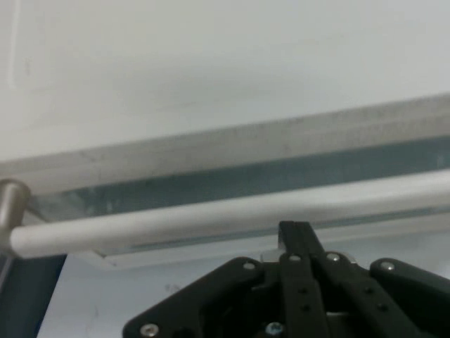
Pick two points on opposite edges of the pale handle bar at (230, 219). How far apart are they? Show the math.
True size ≈ 2.1 cm
Edges: (227, 200), (232, 233)
Size in the image = √((232 - 227)² + (233 - 200)²) = 33 px
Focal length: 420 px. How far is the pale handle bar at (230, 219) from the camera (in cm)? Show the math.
Depth = focal length · true size / size in the image = 420 · 2.1 / 33 = 26.7 cm
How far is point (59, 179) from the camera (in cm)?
28.9
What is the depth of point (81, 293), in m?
0.54
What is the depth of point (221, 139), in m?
0.27
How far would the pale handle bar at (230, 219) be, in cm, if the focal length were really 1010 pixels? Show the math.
Depth = focal length · true size / size in the image = 1010 · 2.1 / 33 = 64.3 cm
